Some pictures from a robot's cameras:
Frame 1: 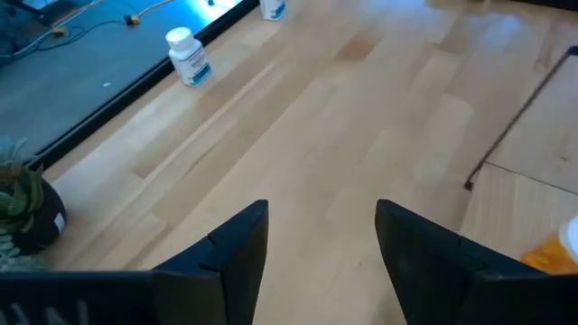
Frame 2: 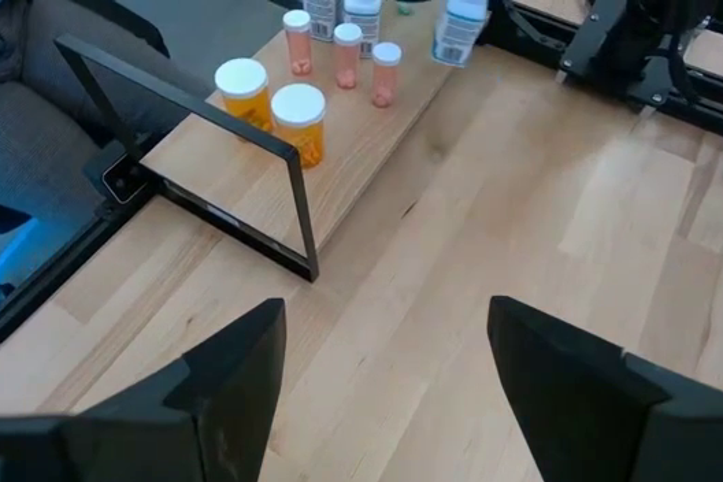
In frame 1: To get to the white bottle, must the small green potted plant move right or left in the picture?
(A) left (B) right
(B) right
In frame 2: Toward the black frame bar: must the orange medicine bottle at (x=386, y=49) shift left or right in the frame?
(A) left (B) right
(A) left
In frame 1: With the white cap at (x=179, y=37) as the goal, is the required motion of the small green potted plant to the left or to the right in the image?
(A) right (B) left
(A) right
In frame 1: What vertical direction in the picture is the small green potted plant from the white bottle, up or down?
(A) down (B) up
(A) down
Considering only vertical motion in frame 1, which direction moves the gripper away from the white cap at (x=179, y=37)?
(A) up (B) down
(B) down
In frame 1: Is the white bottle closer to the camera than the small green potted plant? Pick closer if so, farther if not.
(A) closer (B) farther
(B) farther
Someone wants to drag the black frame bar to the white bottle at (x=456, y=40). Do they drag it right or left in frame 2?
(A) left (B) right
(B) right
